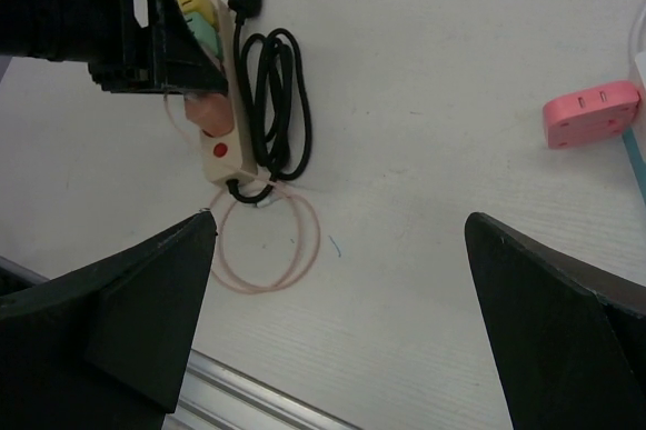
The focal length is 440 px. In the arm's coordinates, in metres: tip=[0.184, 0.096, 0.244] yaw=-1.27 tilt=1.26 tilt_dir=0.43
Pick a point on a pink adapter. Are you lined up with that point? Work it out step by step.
Pink adapter: pixel (595, 113)
Going straight down, the gripper lands at: (454, 287)
Gap right in the picture ~ 0.111 m
Gap up in the picture ~ 0.095 m
Picture right, in the arm's axes = (cos(yaw), sin(yaw)) = (cos(-1.27), sin(-1.27)) = (0.296, -0.955)
Picture up, in the arm's axes = (-sin(yaw), cos(yaw)) = (0.955, 0.296)
Move = gap right * picture right + gap up * picture up = 0.111 * (0.296, -0.955) + 0.095 * (0.955, 0.296) = (0.124, -0.078) m
New position = tip + move = (0.184, 0.096) + (0.124, -0.078) = (0.308, 0.018) m
Length of the move = sqrt(0.124**2 + (-0.078)**2) = 0.146 m
Lined up (within 0.02 m)? 0.146 >= 0.02, so no
